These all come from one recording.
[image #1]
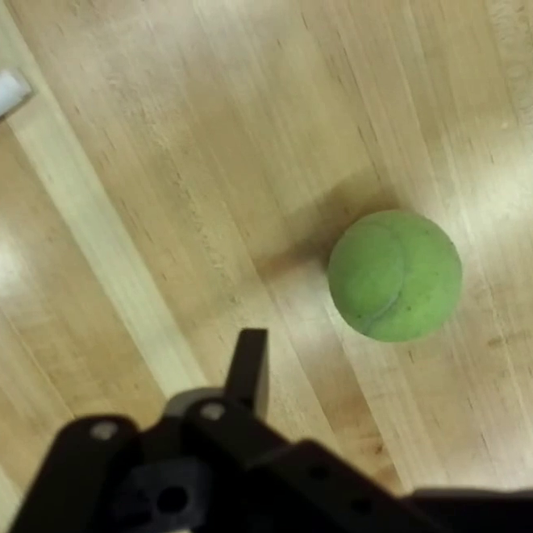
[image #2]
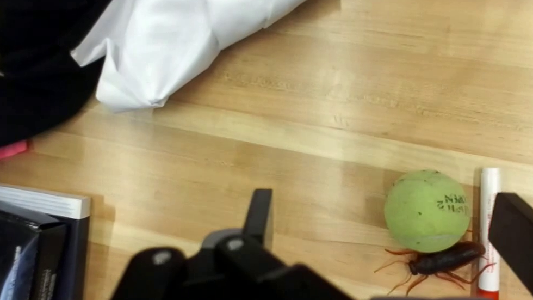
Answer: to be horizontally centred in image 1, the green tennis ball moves left.
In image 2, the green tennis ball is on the right.
